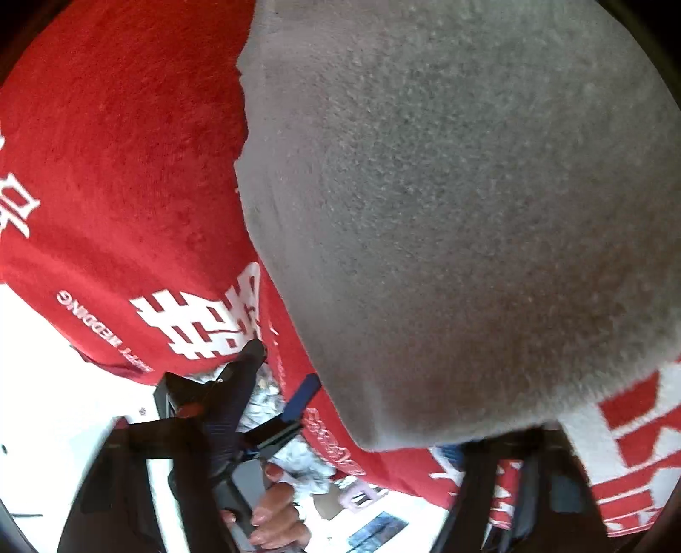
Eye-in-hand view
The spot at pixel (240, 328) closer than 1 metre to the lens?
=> Yes
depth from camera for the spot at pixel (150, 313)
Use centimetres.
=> 42.1 centimetres
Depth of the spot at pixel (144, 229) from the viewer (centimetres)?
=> 25.1 centimetres
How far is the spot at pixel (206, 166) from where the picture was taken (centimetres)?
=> 23.0 centimetres
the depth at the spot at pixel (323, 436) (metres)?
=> 0.492 metres
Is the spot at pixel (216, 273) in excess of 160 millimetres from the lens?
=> Yes
